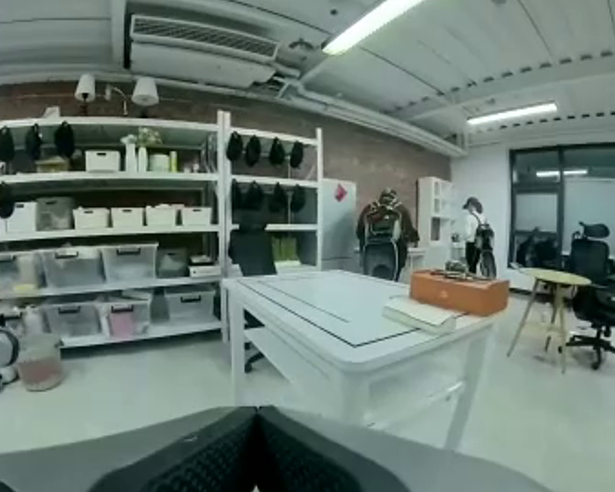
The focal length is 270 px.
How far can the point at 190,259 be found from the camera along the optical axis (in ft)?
7.011

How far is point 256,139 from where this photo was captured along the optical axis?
2.279m

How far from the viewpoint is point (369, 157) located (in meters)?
4.091

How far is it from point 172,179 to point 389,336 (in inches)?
82.05

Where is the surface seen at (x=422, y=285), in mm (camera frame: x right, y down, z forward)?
(336, 110, 781)

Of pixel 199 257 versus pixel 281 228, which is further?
pixel 281 228

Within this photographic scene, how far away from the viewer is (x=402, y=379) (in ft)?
2.455

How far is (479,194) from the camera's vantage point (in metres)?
4.951

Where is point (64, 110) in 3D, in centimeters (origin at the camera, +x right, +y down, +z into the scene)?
(-225.7, -138.6, 190.4)

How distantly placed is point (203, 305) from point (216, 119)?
202.8 centimetres

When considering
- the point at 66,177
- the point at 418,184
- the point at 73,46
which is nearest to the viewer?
the point at 66,177

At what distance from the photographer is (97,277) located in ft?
5.355

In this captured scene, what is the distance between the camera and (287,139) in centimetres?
250.9

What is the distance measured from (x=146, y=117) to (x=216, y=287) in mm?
1561

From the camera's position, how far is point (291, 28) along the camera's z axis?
231.5 centimetres

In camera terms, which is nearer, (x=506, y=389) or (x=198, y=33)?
(x=506, y=389)

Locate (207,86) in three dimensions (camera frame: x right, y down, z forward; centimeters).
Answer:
(-101.4, -173.0, 261.1)

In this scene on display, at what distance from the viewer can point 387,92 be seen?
3612 millimetres

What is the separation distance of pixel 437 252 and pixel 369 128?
2148mm

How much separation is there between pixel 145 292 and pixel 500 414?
8.734ft

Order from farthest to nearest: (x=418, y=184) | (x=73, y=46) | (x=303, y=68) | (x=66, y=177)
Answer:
(x=418, y=184) > (x=303, y=68) > (x=73, y=46) > (x=66, y=177)

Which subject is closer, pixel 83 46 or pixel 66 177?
pixel 66 177

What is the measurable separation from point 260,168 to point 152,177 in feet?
4.301
